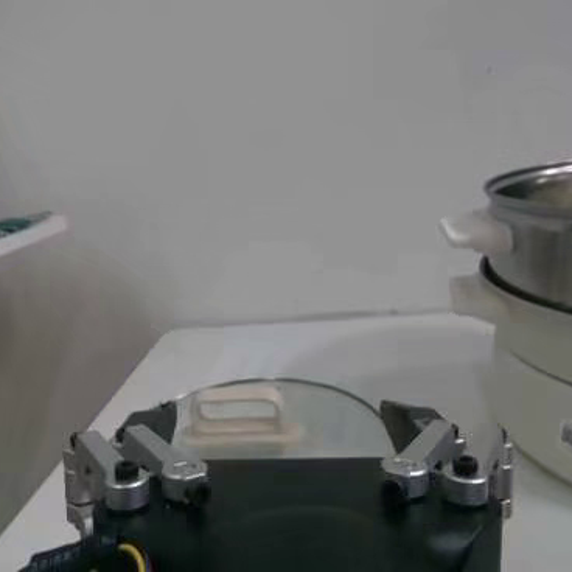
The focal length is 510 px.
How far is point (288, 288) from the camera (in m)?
0.782
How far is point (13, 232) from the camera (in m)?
0.577
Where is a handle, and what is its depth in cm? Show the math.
Location: (471, 230)
Endpoints: (442, 232), (512, 232)
Size in pixels = 512 - 442 = 70 px
Actual size ~ 5.2 cm
Distance from the camera = focal length * actual size / size in pixels = 510 * 5.2 / 70 = 37.9 cm
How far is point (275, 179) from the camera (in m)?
0.731
